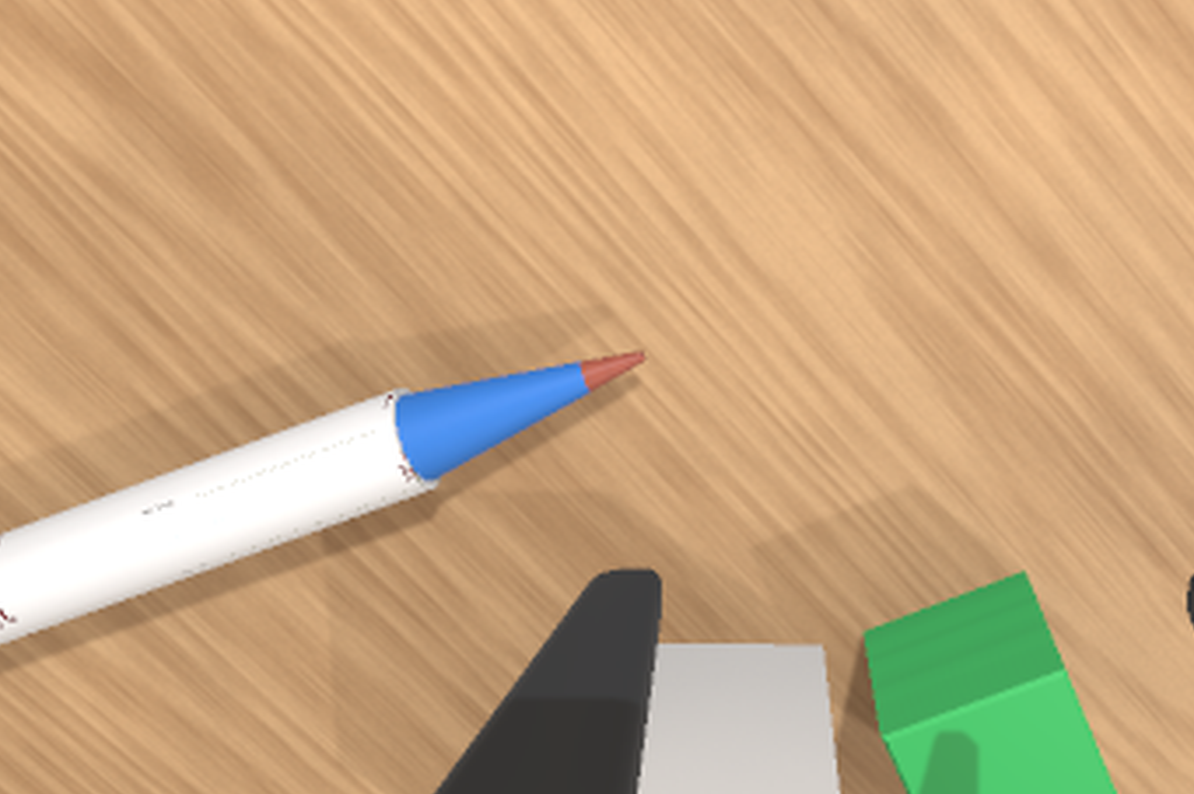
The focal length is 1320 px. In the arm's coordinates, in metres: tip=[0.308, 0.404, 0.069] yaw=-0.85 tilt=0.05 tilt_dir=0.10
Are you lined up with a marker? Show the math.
Marker: pixel (194, 519)
Where the gripper would land: (842, 281)
Gap right in the picture ~ -0.076 m
Gap up in the picture ~ -0.024 m
Picture right, in the arm's axes = (cos(yaw), sin(yaw)) = (cos(-0.85), sin(-0.85)) = (0.660, -0.751)
Picture up, in the arm's axes = (-sin(yaw), cos(yaw)) = (0.751, 0.660)
Move = gap right * picture right + gap up * picture up = -0.076 * (0.660, -0.751) + (-0.024) * (0.751, 0.660) = (-0.068, 0.041) m
New position = tip + move = (0.308, 0.404) + (-0.068, 0.041) = (0.240, 0.445) m
Length of the move = sqrt((-0.068)**2 + 0.041**2) = 0.079 m
Lined up (within 0.02 m)? 0.079 >= 0.02, so no
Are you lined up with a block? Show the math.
Block: pixel (989, 722)
Where the gripper would land: (842, 281)
Gap right in the picture ~ 0.015 m
Gap up in the picture ~ -0.045 m
Picture right, in the arm's axes = (cos(yaw), sin(yaw)) = (cos(-0.85), sin(-0.85)) = (0.660, -0.751)
Picture up, in the arm's axes = (-sin(yaw), cos(yaw)) = (0.751, 0.660)
Move = gap right * picture right + gap up * picture up = 0.015 * (0.660, -0.751) + (-0.045) * (0.751, 0.660) = (-0.024, -0.041) m
New position = tip + move = (0.308, 0.404) + (-0.024, -0.041) = (0.284, 0.363) m
Length of the move = sqrt((-0.024)**2 + (-0.041)**2) = 0.048 m
Lined up (within 0.02 m)? 0.048 >= 0.02, so no
